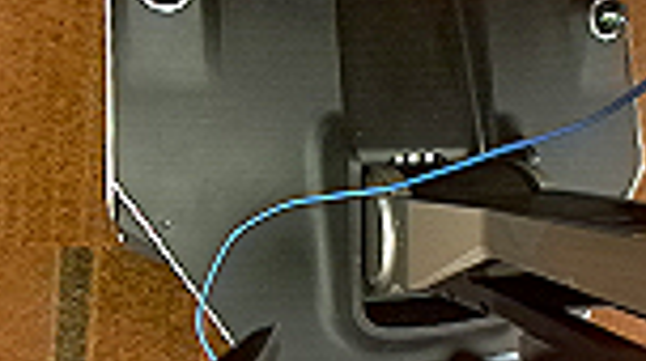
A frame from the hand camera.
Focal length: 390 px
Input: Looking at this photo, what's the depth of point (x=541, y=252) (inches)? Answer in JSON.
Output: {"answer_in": 8.2}
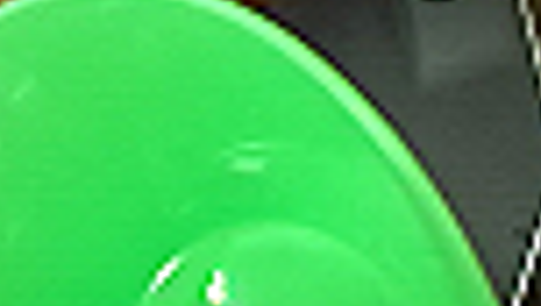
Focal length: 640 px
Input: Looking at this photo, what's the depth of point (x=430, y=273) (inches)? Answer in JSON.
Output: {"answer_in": 5.3}
